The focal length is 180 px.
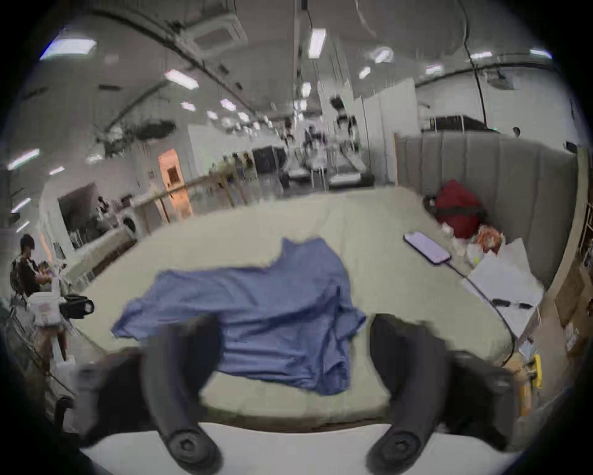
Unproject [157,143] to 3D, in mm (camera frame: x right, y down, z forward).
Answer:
(-6112, -4112, 5318)

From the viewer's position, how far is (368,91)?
5128mm

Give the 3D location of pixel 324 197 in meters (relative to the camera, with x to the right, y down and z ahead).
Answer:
(0.173, -0.248, 1.063)

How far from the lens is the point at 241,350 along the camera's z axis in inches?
10.38

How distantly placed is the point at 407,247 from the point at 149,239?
1.578m

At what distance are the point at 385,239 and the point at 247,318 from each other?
457 mm

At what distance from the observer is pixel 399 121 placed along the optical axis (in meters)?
2.095

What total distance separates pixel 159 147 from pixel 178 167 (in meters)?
1.496

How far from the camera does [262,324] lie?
1.014 feet

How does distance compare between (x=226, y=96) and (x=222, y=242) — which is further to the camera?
(x=226, y=96)

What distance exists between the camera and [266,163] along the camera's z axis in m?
7.781

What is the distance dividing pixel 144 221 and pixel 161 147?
20.027ft

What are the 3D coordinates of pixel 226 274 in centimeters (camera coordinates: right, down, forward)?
(-20.1, 10.6, 47.0)

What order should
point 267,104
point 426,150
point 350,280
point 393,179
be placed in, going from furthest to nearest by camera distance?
point 267,104 > point 393,179 > point 426,150 > point 350,280

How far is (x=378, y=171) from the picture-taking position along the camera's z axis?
3336 millimetres

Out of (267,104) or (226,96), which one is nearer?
(226,96)

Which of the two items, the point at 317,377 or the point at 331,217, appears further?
the point at 331,217

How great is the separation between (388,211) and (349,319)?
58.9 cm

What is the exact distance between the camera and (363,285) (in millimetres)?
368

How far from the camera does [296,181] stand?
381.1cm

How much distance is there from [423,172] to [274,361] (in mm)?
1012

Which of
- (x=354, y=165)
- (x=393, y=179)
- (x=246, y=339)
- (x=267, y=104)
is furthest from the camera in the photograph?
(x=267, y=104)

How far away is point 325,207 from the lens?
89.1 cm
